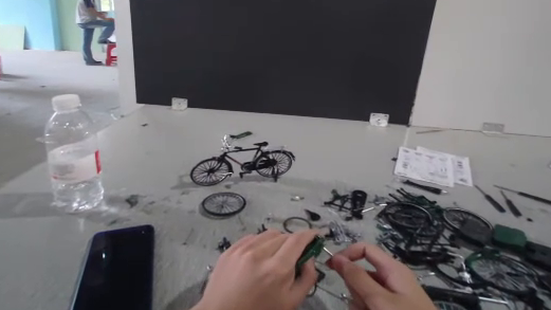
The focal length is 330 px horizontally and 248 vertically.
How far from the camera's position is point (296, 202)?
23.08 inches

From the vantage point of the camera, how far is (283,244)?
0.362 metres

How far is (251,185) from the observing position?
2.048 feet

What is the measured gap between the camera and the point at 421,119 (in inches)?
36.86

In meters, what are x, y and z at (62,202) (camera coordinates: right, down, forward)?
(-0.321, 0.088, 0.537)

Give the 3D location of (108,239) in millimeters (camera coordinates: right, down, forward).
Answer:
(-272, 168, 608)

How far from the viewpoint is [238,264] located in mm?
355

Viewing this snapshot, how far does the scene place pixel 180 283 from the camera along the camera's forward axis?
44.3 cm

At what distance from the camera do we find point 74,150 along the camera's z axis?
50.3 centimetres

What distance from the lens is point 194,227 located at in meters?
0.516

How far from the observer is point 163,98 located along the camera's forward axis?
37.35 inches
